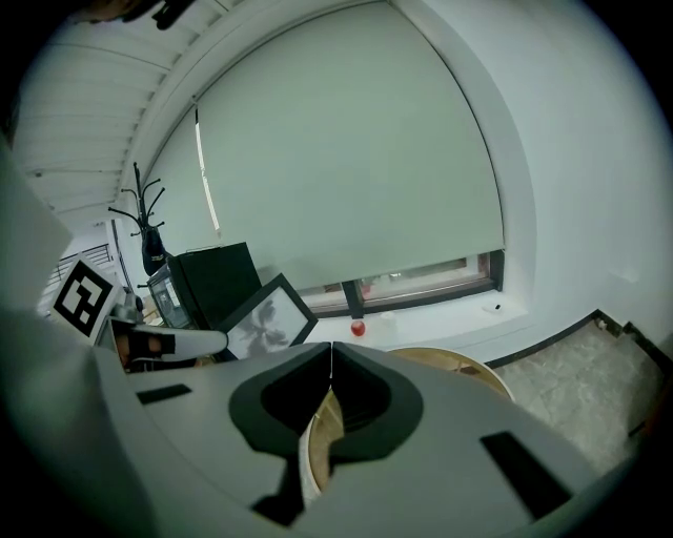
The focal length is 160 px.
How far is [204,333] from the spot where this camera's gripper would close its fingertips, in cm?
14.3

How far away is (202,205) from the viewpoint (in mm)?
980

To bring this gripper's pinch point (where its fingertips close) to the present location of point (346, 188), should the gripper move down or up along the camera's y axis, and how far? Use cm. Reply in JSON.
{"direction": "up", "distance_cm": 42.6}

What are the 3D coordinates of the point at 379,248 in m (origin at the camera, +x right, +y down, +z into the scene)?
(0.214, -0.089, 0.758)

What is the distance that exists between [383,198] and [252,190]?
2.461 feet

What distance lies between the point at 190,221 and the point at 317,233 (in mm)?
1198

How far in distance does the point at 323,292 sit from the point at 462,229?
993mm

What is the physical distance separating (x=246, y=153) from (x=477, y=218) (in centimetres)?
131.5

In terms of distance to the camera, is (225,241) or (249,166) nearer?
(249,166)

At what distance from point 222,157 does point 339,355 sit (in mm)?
1341

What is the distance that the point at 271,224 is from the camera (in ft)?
2.88

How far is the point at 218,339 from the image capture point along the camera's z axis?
0.15 metres

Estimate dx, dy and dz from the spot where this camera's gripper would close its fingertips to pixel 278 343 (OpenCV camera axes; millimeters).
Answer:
(-80, 64, 115)

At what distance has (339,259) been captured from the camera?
2.731ft

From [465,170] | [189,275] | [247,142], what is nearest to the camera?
[189,275]

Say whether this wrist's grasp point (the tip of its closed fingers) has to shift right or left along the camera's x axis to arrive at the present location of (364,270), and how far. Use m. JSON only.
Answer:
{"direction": "right", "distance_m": 0.157}

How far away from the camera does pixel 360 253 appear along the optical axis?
0.79 meters

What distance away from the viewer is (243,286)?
665 millimetres

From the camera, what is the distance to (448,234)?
646 mm

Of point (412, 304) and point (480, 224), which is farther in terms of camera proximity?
point (412, 304)

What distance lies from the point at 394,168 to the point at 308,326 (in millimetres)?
729

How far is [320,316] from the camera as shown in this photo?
111.1cm

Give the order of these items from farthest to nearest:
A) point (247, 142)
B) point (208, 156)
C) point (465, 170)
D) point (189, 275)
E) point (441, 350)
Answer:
1. point (208, 156)
2. point (247, 142)
3. point (465, 170)
4. point (441, 350)
5. point (189, 275)

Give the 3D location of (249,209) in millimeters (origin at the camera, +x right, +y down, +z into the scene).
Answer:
(-533, -355, 889)

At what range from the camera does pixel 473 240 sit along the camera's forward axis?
0.62 meters

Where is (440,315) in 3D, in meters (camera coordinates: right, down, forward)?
(0.558, 0.263, 0.739)

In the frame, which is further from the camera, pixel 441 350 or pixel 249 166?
pixel 249 166
